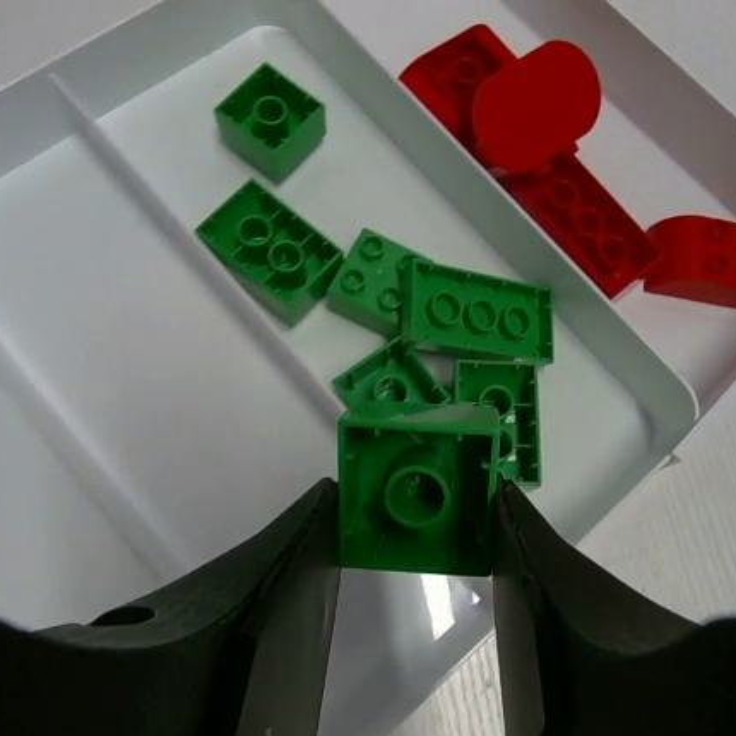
1. How much length does the green lego at x=283, y=261 have? No need to be exact. Write numbers in words.
five centimetres
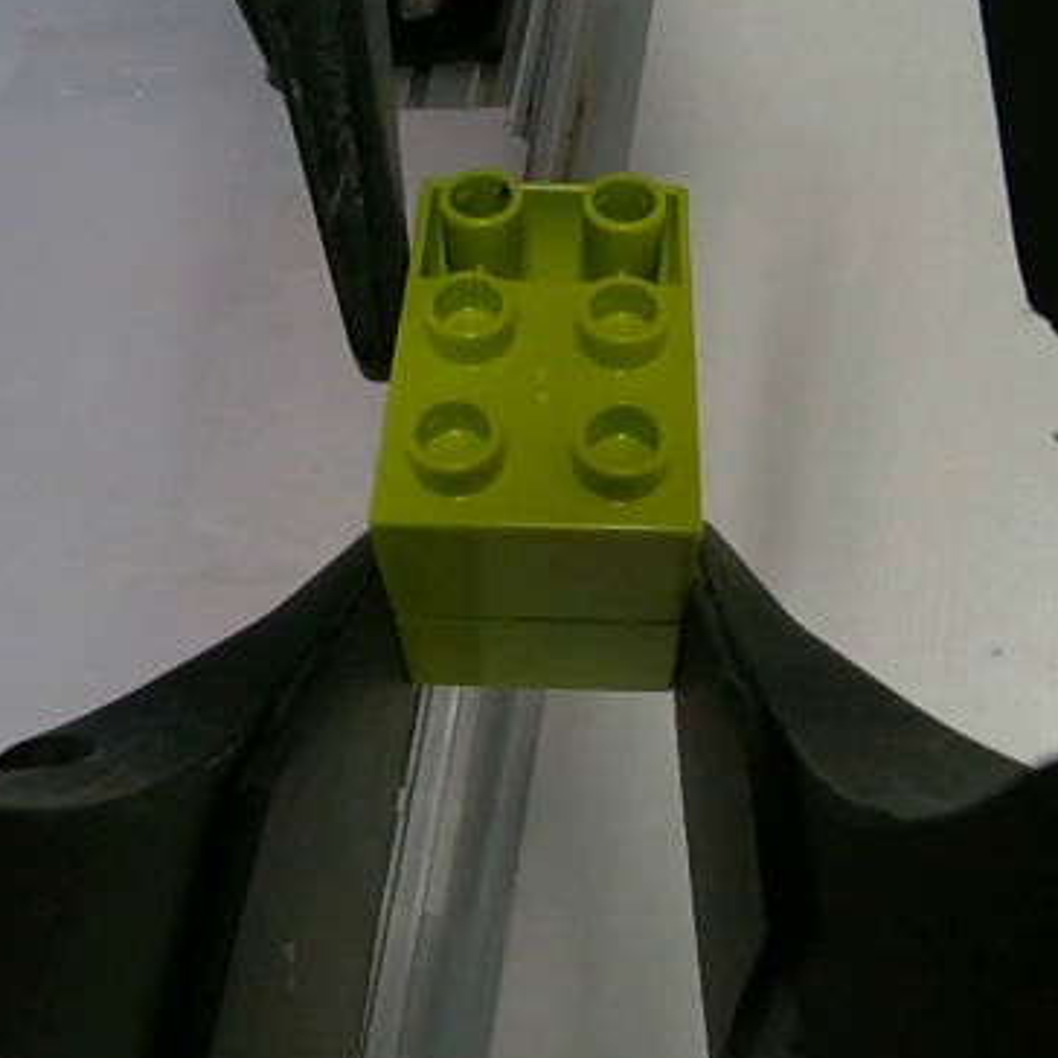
2. How much length does the yellow-green lego at x=533, y=513 have? No need to be exact. Write numbers in words.
six centimetres
